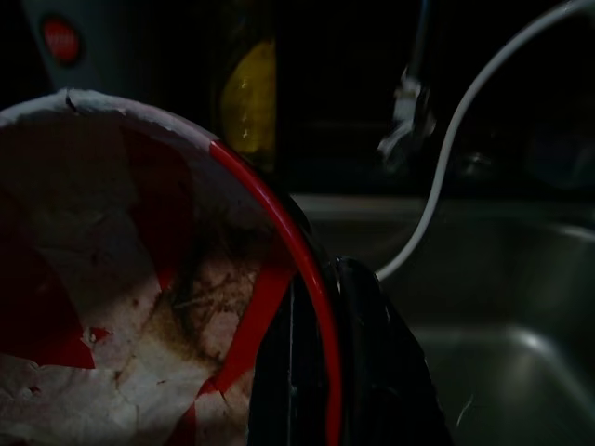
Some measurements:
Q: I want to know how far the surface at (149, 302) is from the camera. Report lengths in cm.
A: Around 12.8 centimetres
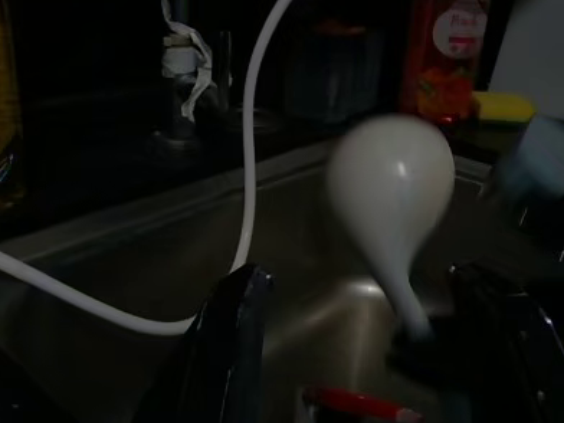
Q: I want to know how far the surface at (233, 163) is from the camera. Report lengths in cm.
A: Around 58.2 centimetres
